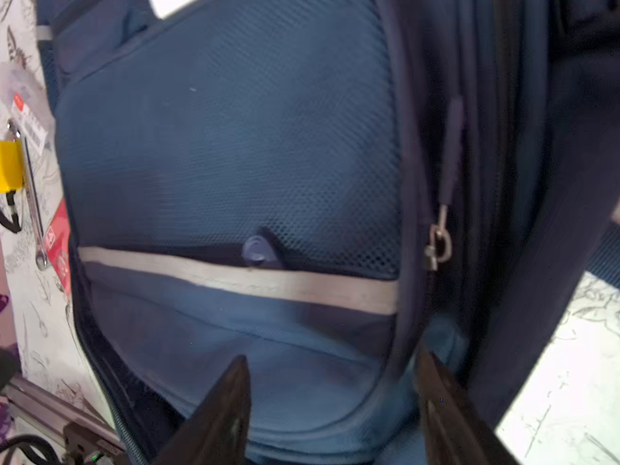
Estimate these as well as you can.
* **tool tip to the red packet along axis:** 242 mm.
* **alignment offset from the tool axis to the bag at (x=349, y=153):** 6 mm to the right / 53 mm up.
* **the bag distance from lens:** 98 mm.
